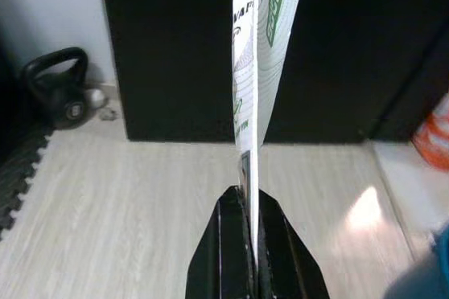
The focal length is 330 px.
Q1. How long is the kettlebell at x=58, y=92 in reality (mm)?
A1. 219 millimetres

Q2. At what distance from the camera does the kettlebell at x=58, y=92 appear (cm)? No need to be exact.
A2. 95 centimetres

